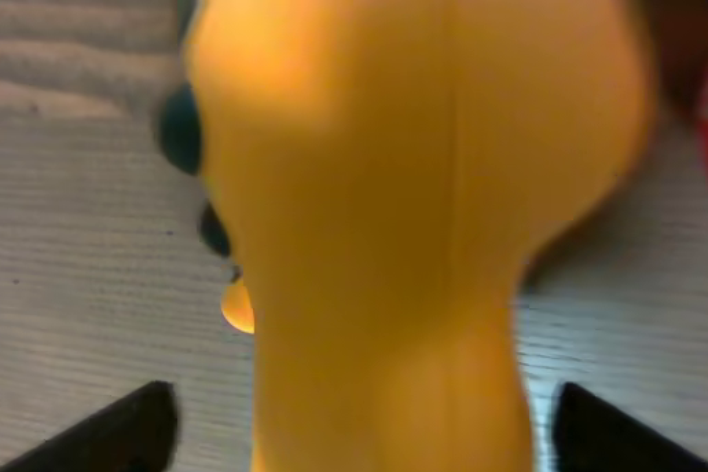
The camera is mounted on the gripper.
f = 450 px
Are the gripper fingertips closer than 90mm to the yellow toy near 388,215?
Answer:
Yes.
